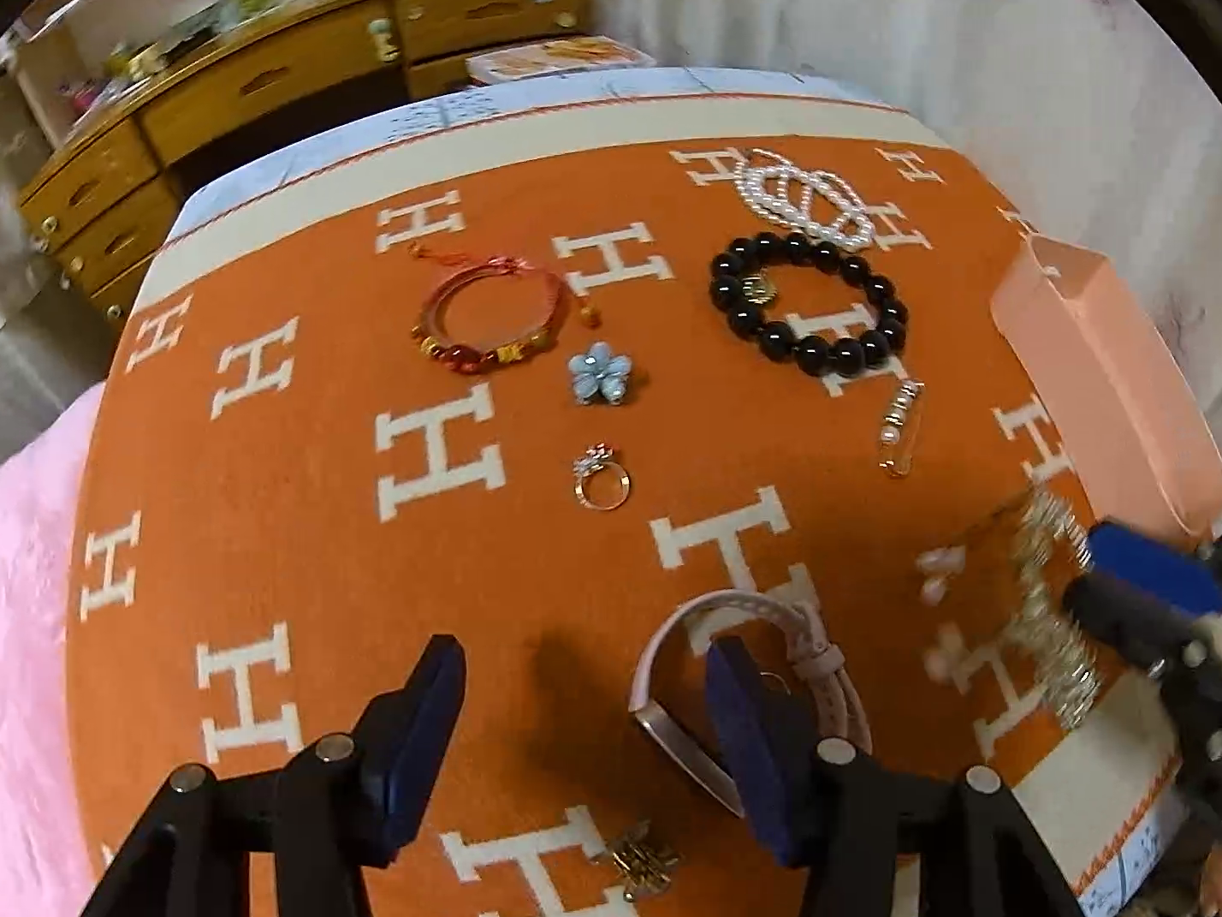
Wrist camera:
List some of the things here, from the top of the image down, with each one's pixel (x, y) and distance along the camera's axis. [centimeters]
1. white pearl bracelet: [764, 189], 24.0 cm
2. black bead bracelet: [732, 270], 20.0 cm
3. red string bracelet: [434, 342], 19.5 cm
4. blue flower hair clip: [597, 372], 17.6 cm
5. silver pearl safety pin: [898, 433], 17.7 cm
6. silver ring: [598, 457], 17.5 cm
7. pink strap wristwatch: [818, 663], 13.2 cm
8. gold brooch: [645, 867], 11.7 cm

